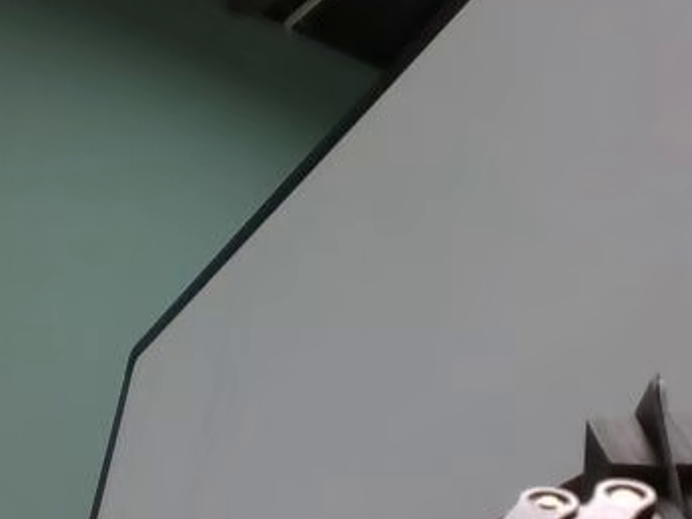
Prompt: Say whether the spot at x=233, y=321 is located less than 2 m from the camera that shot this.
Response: Yes.

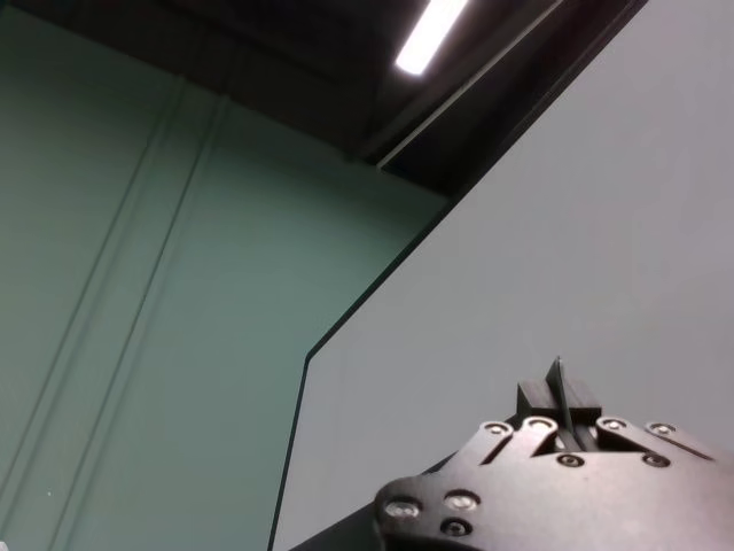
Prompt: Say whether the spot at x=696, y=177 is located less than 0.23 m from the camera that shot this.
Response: No.

